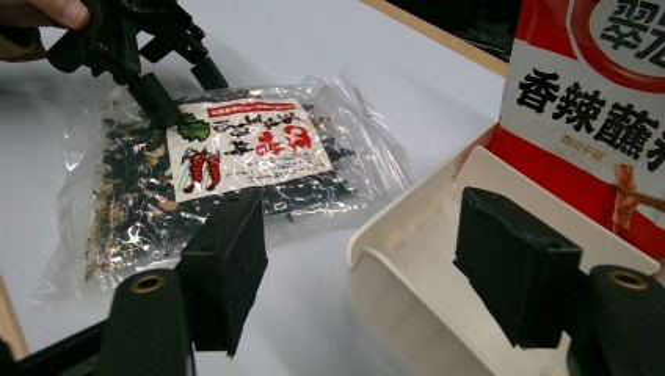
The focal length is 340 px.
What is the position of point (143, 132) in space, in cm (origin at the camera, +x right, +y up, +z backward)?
(-15.3, 4.5, -27.6)

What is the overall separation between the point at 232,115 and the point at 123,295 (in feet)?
0.835

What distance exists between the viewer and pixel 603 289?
0.201ft

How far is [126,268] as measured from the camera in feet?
0.718

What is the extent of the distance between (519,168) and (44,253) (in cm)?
34.7

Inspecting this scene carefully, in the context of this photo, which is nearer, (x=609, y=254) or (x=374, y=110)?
(x=609, y=254)

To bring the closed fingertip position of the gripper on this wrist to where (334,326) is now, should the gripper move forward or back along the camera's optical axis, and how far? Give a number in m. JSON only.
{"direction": "forward", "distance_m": 0.107}

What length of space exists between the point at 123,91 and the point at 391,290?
0.303 metres

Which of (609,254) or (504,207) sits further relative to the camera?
(609,254)

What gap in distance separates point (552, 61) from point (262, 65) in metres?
0.291

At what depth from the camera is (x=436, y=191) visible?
0.860ft

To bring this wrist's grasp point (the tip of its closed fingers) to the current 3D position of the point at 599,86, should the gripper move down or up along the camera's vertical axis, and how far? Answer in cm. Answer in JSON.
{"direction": "up", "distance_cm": 6.6}

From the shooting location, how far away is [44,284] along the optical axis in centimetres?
22.0

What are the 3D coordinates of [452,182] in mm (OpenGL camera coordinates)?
(97, 5, -275)

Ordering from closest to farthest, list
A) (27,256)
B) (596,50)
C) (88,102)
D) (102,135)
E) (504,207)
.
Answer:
(504,207) < (596,50) < (27,256) < (102,135) < (88,102)

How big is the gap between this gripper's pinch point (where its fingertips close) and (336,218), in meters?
0.158

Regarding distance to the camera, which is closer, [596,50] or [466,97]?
[596,50]

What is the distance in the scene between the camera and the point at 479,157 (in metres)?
0.247

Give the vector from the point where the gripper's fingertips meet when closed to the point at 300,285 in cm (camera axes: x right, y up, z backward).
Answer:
(-3.1, -6.1, -12.1)

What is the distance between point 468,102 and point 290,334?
1.018 ft

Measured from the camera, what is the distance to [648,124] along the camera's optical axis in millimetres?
182

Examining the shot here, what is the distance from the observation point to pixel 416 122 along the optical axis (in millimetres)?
353

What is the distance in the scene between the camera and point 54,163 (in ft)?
0.927

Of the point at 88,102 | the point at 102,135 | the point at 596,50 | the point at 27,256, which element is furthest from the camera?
the point at 88,102

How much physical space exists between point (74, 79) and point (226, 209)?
377 millimetres

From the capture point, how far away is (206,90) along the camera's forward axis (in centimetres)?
33.7

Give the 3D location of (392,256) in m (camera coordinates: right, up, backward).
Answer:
(0.044, -0.050, -0.249)
